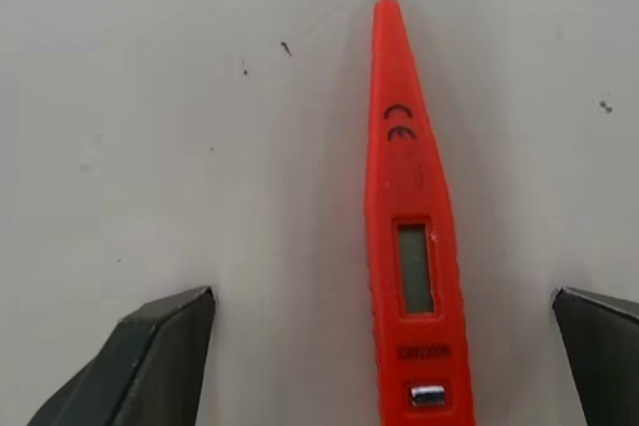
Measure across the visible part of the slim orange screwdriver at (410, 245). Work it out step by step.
Physical span ≈ 1.6 cm
Edges: (368, 249), (454, 242)
Span in pixels = √((454 - 368)² + (249 - 242)²) = 86 px
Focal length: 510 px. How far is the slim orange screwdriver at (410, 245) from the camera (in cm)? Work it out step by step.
Distance = focal length · physical span / span in pixels = 510 · 1.6 / 86 = 9.5 cm
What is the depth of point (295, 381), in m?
0.100
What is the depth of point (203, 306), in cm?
9.7
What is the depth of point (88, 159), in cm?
10.5
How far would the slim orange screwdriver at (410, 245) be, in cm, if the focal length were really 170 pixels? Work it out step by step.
Distance = focal length · physical span / span in pixels = 170 · 1.6 / 86 = 3.2 cm
